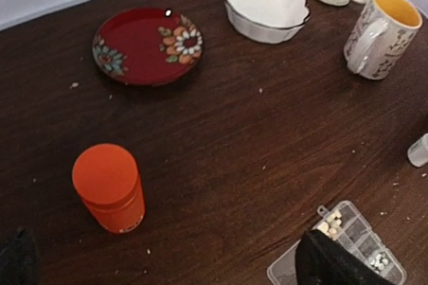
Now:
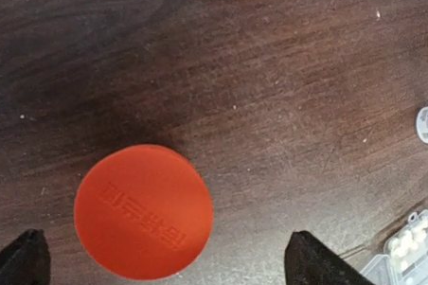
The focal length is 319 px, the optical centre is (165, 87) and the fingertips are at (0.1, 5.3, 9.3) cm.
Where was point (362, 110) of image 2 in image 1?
[257, 149]
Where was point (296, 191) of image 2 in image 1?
[219, 205]
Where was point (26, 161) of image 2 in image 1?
[37, 207]
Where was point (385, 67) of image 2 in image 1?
[272, 120]
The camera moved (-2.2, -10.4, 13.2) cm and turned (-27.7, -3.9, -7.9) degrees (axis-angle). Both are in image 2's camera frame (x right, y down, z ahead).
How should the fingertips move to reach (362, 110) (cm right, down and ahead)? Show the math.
In image 1: (257, 149)
Lens distortion: large, but it has little effect on this depth
With the camera's turn undone = (257, 149) rotated by (27.7, 3.9, 7.9) degrees = (284, 6)
Disparity in y = 6 − 110 = -104 px
Pixels from centre = 6 − 87 = -81 px
Depth = (focal length × move down − pixels from centre × move ahead) / disparity = (319 × (-10.4) − (-81) × 13.2) / (-104) = (-3317.6 − (-1069.2)) / (-104) = -2248.4 / (-104) = 21.6 cm
Right of the camera ≈ 15.4 cm
Down from the camera ≈ 1.8 cm
Offset = (right, down, depth) − fingertips = (15.4, 1.8, 21.6) − (0.1, 5.3, 9.3) = (15.3, -3.5, 12.3) cm
If I closed now, would that point be between the fingertips? no
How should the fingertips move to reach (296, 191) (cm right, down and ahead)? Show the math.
In image 1: (219, 205)
Lens distortion: large, but it has little effect on this depth
With the camera's turn undone = (219, 205) rotated by (27.7, 3.9, 7.9) degrees = (232, 54)
Disparity in y = 54 − 191 = -137 px
Pixels from centre = 54 − 87 = -33 px
Depth = (focal length × move down − pixels from centre × move ahead) / disparity = (319 × (-10.4) − (-33) × 13.2) / (-137) = (-3317.6 − (-435.6)) / (-137) = -2882 / (-137) = 21.0 cm
Right of the camera ≈ 9.6 cm
Down from the camera ≈ 7.6 cm
Offset = (right, down, depth) − fingertips = (9.6, 7.6, 21.0) − (0.1, 5.3, 9.3) = (9.5, 2.3, 11.7) cm
If I closed now, would that point be between the fingertips? no
